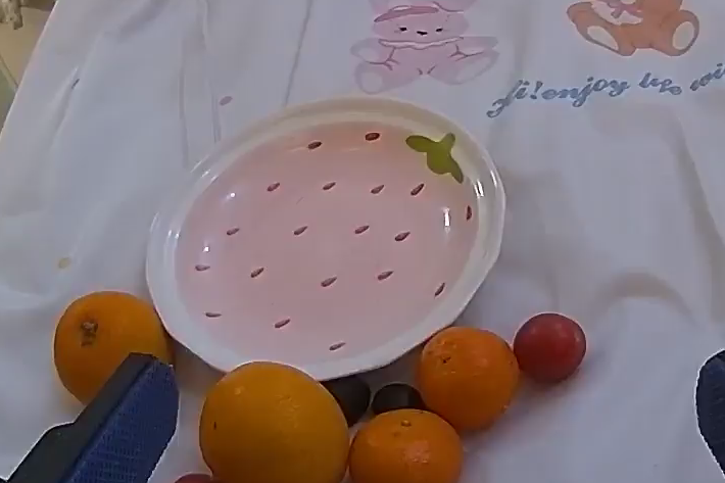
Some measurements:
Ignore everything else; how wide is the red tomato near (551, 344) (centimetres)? 3.0 centimetres or so.
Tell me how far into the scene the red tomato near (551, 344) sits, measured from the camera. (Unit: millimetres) The red tomato near (551, 344) sits about 256 millimetres away.
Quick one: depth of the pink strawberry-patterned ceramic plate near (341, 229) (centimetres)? 35.6 centimetres, roughly.
